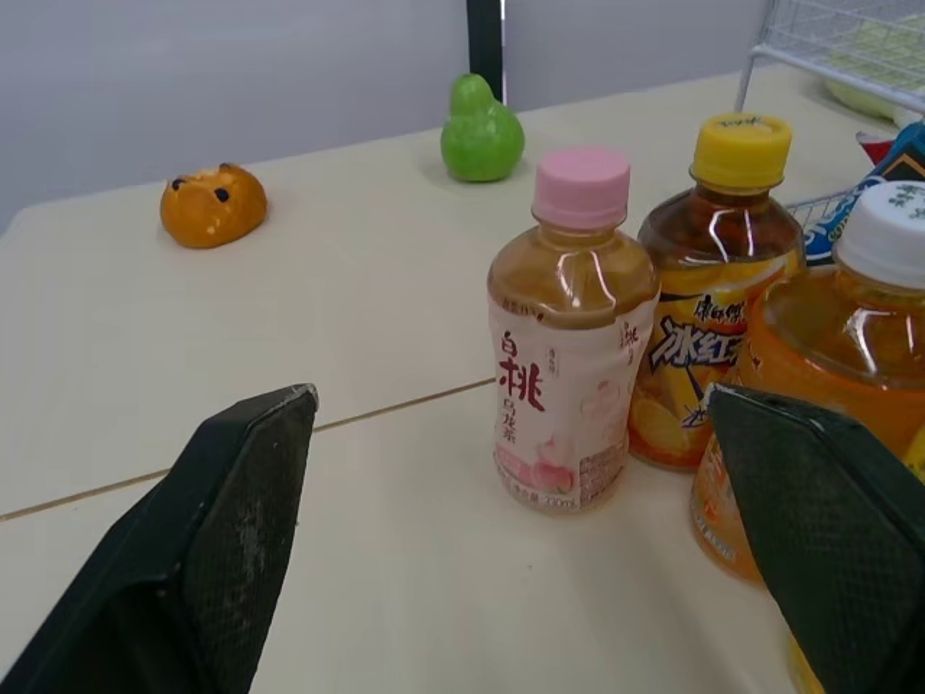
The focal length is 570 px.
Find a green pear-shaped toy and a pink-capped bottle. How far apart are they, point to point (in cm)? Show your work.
Green pear-shaped toy: at (483, 133), depth ≈ 48.6 cm
Pink-capped bottle: at (573, 285), depth ≈ 18.5 cm
Offset across the image ≈ 16.4 cm
Depth offset = 48.6 - 18.5 = 30.1 cm
Total distance = √(offset across the image² + depth offset²) = √(16.4² + 30.1²) = 34.3 cm
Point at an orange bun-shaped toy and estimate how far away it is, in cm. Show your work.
Position in the image: (213, 206)
Opposite edges: (162, 222), (263, 191)
Size in the image = √((263 - 162)² + (222 - 191)²) = 106 px
True size ≈ 8.3 cm
Distance = focal length · true size / size in the image = 570 · 8.3 / 106 = 44.6 cm
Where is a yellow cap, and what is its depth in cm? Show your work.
Position in the image: (743, 148)
Opposite edges: (697, 143), (785, 159)
Size in the image = √((785 - 697)² + (159 - 143)²) = 89 px
True size ≈ 2.9 cm
Distance = focal length · true size / size in the image = 570 · 2.9 / 89 = 18.6 cm
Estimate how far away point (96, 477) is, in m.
0.286
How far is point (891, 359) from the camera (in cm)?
15.0
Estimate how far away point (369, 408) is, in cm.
31.3
